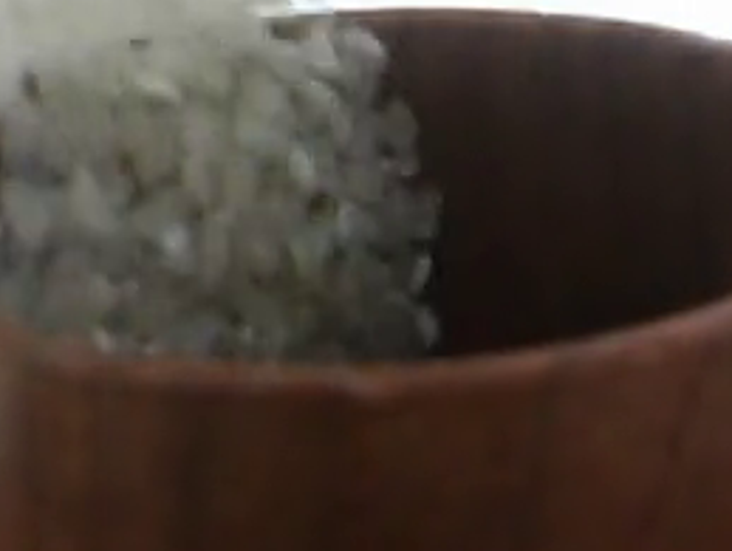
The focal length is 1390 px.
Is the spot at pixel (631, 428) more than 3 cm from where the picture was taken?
Yep.

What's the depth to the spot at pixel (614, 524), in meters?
It's 0.069 m away.

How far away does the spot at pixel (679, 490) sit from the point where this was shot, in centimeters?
About 7.0 cm.

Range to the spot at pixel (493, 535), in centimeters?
It's 6.7 cm away.

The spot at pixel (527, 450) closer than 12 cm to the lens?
Yep.

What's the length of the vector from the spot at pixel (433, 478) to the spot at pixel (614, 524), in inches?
I get 0.4 in.

